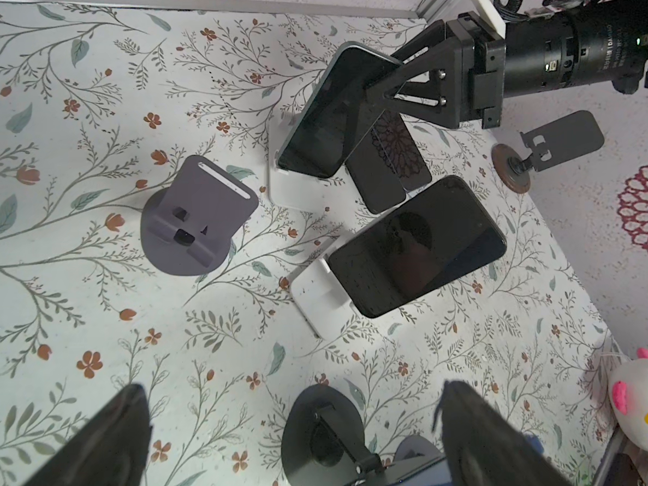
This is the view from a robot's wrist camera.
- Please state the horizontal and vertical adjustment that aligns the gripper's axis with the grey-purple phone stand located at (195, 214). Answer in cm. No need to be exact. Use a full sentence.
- To center the grey-purple phone stand located at (195, 214) on the tool axis, the gripper moves 8 centimetres to the left and 5 centimetres down.
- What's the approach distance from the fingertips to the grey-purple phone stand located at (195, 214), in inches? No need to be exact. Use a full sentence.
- The approach-axis offset between the TCP and the grey-purple phone stand located at (195, 214) is 7 inches.
